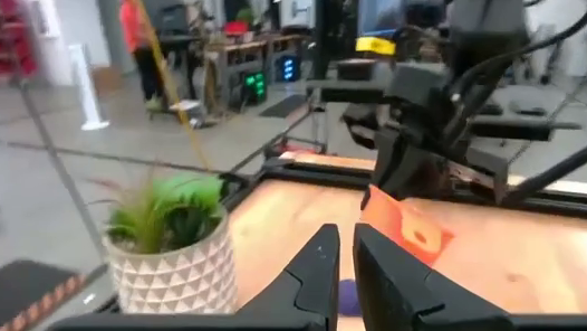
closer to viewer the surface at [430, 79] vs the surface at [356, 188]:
surface at [430, 79]
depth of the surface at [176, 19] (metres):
4.6
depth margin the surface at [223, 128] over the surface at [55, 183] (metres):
1.4
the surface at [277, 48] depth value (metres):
5.5
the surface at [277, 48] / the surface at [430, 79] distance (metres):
5.5
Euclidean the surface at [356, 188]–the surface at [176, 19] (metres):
4.5
